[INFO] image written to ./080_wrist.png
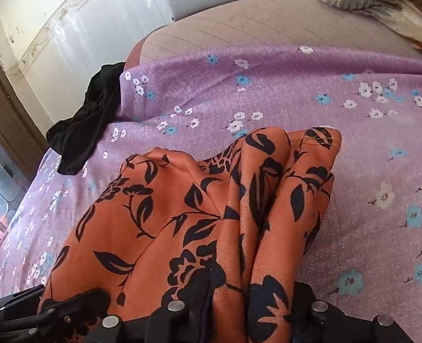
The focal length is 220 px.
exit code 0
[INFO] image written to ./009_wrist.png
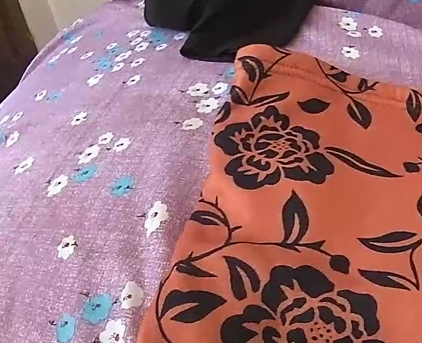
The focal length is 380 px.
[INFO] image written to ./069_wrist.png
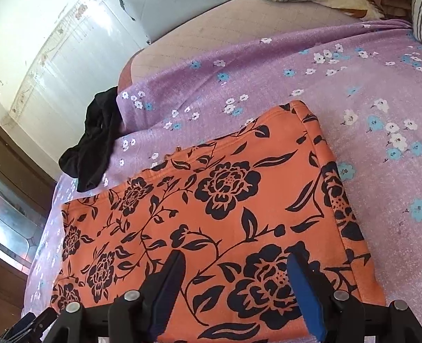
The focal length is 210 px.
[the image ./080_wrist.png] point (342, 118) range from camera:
26 cm.
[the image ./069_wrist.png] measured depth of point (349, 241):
11 cm.
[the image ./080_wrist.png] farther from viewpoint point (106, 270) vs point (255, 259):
Point (106, 270).
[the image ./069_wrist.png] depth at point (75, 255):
30 cm.
